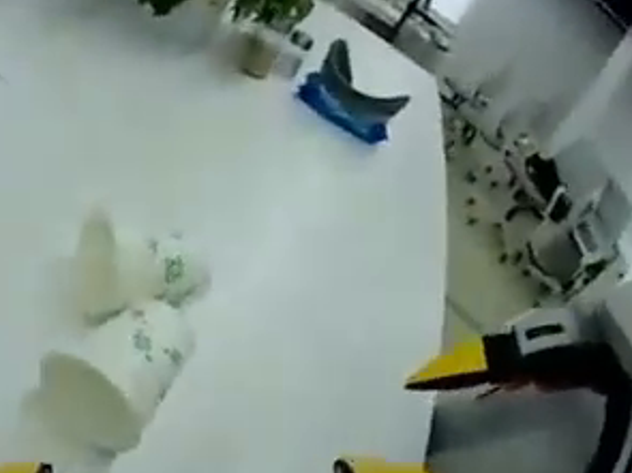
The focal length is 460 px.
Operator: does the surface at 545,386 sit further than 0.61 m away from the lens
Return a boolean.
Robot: False
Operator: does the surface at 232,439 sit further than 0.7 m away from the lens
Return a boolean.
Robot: False
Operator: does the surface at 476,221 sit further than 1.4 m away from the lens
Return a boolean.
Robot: True
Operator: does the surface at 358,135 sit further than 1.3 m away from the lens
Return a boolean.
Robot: False
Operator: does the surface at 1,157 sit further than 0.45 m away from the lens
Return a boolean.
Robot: False
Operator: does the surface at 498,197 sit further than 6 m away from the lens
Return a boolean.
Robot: False
